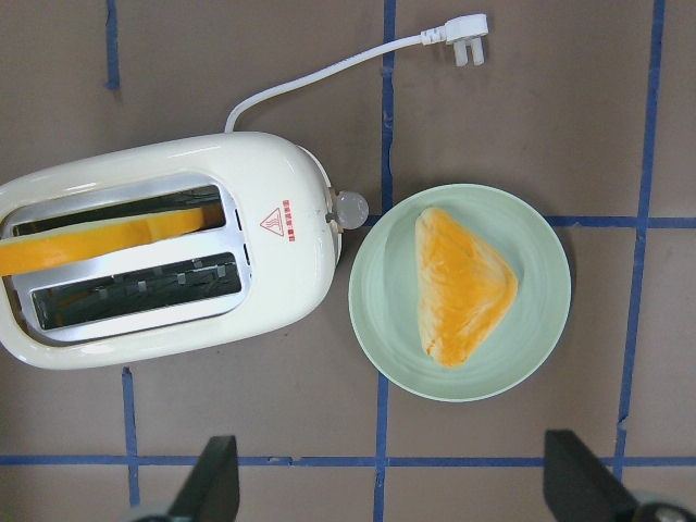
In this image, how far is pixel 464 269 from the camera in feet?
1.378

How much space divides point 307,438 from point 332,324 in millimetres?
117

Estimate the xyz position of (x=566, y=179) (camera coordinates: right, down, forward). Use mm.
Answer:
(195, -73, 457)

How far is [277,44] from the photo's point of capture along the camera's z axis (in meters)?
0.439

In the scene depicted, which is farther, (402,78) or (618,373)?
(618,373)

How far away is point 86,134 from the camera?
17.70 inches

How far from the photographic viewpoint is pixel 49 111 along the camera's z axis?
0.447m

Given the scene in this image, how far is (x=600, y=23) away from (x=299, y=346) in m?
0.393

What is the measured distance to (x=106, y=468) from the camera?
49.6 cm

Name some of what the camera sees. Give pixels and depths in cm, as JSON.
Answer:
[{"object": "grey knob", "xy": [349, 207], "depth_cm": 32.5}]

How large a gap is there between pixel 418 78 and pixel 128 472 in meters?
0.464

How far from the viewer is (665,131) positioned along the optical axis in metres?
0.451

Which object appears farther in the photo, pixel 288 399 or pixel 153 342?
pixel 288 399

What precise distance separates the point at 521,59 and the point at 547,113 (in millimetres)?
53

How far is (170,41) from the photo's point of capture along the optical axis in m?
0.439

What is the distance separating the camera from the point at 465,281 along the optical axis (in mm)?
419

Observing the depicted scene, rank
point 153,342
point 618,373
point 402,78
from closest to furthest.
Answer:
point 153,342 → point 402,78 → point 618,373

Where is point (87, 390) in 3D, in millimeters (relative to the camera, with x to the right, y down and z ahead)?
(-252, 125, 485)
